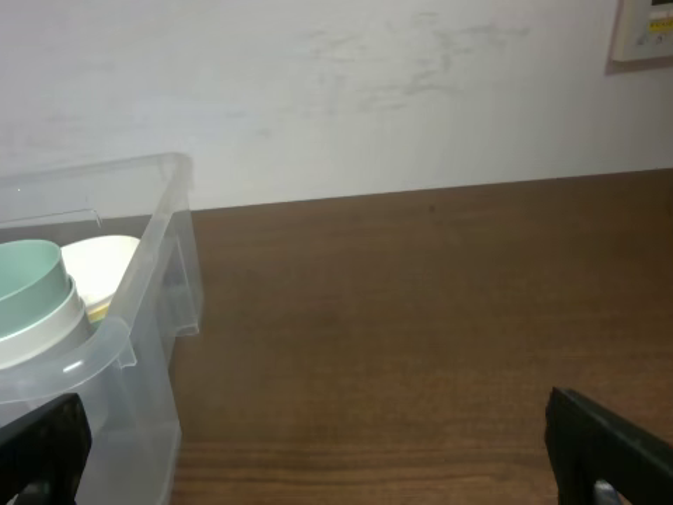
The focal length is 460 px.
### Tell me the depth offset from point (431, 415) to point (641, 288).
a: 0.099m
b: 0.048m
a

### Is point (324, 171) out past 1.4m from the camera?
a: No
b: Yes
a

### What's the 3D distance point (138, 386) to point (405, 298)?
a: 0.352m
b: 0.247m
b

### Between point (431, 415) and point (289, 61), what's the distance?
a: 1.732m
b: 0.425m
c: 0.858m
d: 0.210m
b

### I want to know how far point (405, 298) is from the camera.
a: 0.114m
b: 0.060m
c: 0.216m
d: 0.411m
d

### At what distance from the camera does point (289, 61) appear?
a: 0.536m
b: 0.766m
a

